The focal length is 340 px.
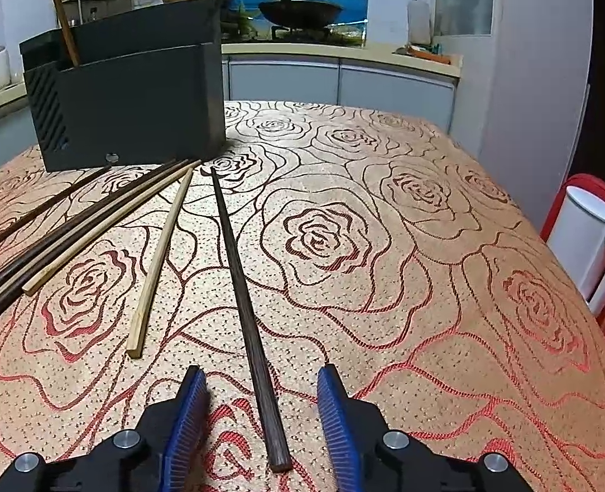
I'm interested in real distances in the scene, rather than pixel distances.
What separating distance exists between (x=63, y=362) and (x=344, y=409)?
0.12 meters

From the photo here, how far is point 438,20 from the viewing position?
1179 millimetres

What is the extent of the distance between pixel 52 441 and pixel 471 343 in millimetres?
188

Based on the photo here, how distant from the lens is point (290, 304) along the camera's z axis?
162 millimetres

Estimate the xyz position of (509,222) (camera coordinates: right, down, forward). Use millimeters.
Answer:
(182, -26, 262)

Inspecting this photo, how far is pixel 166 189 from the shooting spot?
261mm

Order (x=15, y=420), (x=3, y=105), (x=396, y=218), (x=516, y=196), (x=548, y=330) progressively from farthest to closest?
(x=516, y=196) > (x=3, y=105) > (x=396, y=218) > (x=548, y=330) > (x=15, y=420)

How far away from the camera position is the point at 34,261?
0.565ft

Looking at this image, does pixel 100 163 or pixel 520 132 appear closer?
pixel 100 163

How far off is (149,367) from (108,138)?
26.7cm

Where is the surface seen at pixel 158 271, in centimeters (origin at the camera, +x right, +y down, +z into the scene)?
(-7.7, 1.3, 17.2)

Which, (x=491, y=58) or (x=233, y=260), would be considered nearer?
(x=233, y=260)

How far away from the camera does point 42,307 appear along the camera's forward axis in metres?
0.14

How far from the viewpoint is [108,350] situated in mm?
128

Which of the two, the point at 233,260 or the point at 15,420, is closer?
the point at 15,420

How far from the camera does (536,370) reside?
13.4 centimetres

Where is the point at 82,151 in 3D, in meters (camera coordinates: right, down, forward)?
(-0.226, -0.108, 0.300)

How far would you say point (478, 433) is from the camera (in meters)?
0.11

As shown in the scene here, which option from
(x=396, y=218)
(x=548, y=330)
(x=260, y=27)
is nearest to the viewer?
(x=548, y=330)

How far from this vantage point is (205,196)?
0.824ft

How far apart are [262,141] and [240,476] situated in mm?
337

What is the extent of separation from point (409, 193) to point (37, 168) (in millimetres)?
420

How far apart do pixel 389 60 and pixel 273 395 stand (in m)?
1.11
